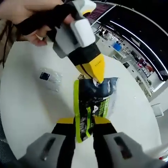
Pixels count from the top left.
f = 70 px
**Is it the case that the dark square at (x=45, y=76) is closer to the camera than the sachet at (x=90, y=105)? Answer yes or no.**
no

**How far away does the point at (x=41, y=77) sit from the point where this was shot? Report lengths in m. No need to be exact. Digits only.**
0.16

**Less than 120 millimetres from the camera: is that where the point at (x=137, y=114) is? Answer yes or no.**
no

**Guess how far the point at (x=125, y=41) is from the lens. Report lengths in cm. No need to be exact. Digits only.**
433

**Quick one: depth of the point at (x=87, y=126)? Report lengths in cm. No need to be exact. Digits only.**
11

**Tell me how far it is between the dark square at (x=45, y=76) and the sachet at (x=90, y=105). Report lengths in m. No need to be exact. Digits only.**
0.13

